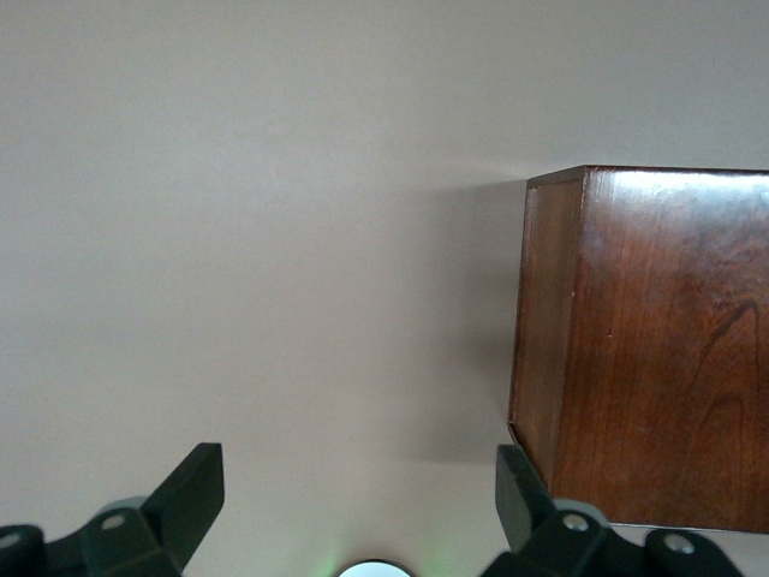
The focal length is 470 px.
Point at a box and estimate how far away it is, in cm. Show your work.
Location: (649, 349)
Opposite edges: (638, 168), (638, 522)
Span in pixels = 522 - 168 = 354 px
Actual span ≈ 33.6 cm
Distance from the camera = focal length * actual span / span in pixels = 470 * 33.6 / 354 = 44.6 cm
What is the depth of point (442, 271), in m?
0.633
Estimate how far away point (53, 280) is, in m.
0.666
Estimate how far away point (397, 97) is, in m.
0.597
